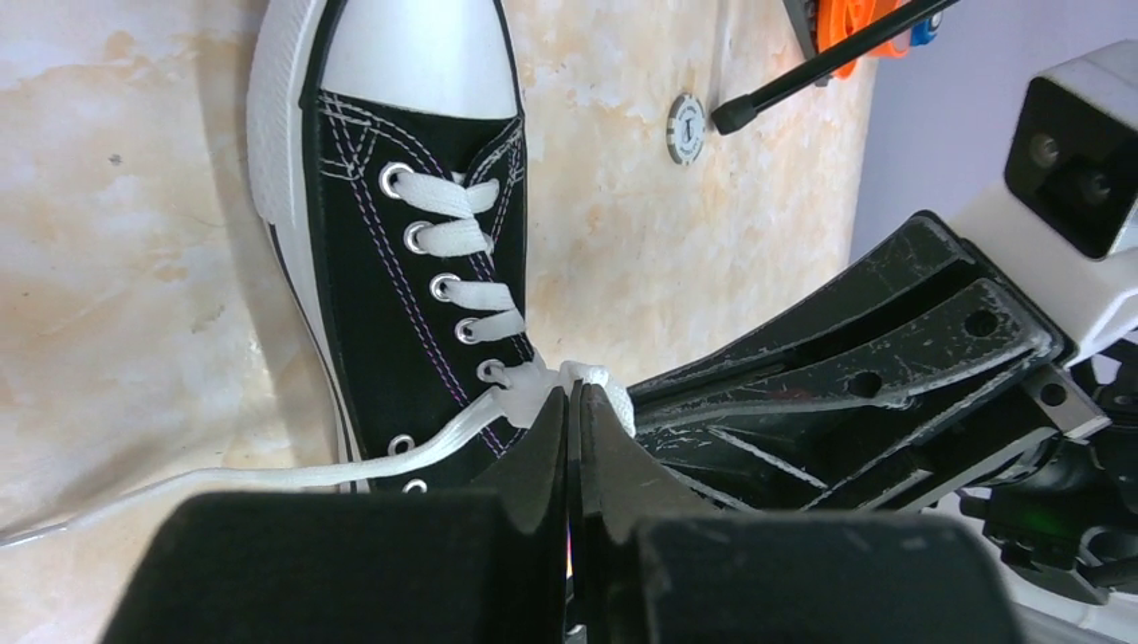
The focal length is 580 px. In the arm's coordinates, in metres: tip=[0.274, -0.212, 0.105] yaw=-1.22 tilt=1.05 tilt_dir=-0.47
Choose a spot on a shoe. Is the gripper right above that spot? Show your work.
Shoe: pixel (389, 126)
Spot straight below the gripper: (440, 357)
Error right in the image ≈ -0.019 m
Error up in the image ≈ 0.069 m
Image right, in the arm's axes = (cos(yaw), sin(yaw)) = (cos(-1.22), sin(-1.22)) = (0.344, -0.939)
Image up, in the arm's axes = (-sin(yaw), cos(yaw)) = (0.939, 0.344)
Move = error right × image right + error up × image up = -0.019 × (0.344, -0.939) + 0.069 × (0.939, 0.344) = (0.058, 0.042) m
New position = tip + move = (0.274, -0.212) + (0.058, 0.042) = (0.332, -0.170) m
Length of the move = √(0.058² + 0.042²) = 0.072 m
Lined up (within 0.02 m)? 0.072 ≥ 0.02, so no
